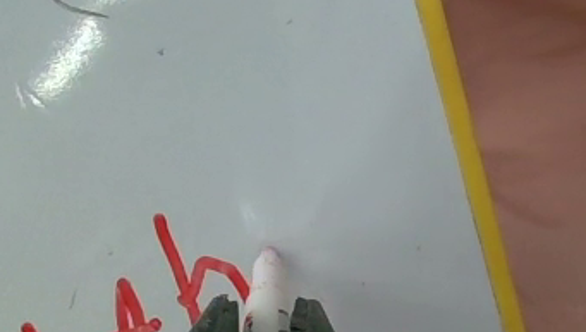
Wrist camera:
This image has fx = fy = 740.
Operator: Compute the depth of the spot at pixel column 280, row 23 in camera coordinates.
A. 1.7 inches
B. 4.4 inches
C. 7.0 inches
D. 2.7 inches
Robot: C
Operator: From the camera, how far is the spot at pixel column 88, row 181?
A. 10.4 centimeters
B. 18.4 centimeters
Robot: B
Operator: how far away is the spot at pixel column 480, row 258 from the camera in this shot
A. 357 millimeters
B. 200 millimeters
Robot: B
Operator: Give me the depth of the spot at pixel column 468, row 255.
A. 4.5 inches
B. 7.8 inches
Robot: B
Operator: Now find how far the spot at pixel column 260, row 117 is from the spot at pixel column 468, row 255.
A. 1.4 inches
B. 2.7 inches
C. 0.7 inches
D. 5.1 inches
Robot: B
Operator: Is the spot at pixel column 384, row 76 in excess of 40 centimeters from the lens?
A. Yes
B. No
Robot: B
